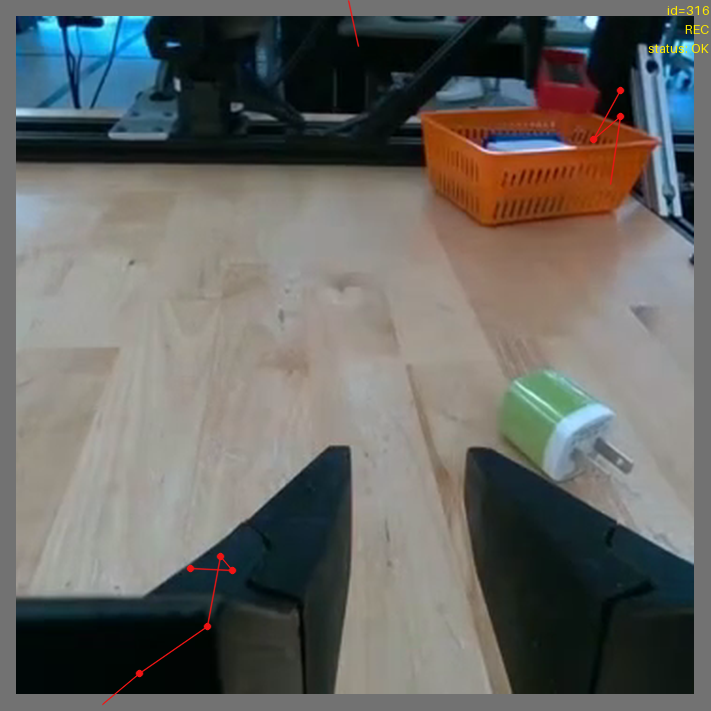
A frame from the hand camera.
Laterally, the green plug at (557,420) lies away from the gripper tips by 6.6 cm right.
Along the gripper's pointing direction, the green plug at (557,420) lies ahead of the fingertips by 10.8 cm.
